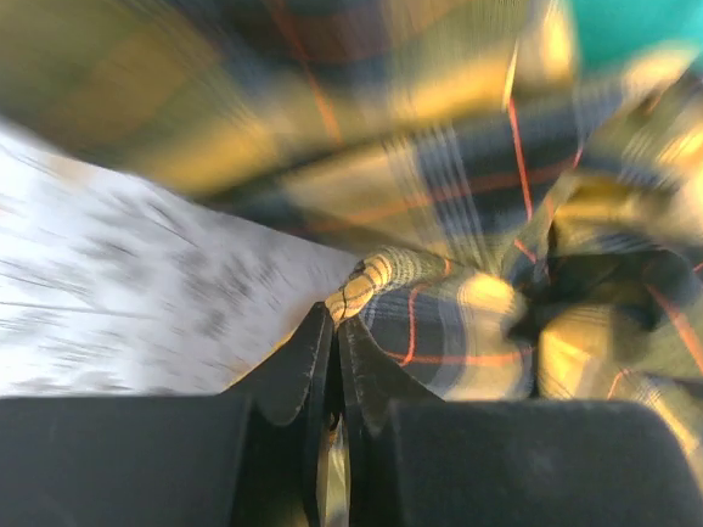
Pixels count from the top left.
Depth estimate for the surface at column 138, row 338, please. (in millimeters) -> Approximately 263 millimeters.
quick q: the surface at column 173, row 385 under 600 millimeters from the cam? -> Yep.
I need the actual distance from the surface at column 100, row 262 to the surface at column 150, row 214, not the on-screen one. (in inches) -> Approximately 1.4 inches.
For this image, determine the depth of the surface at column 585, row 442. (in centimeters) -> Approximately 3.2 centimeters.
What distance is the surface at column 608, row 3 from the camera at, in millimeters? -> Approximately 207 millimeters.
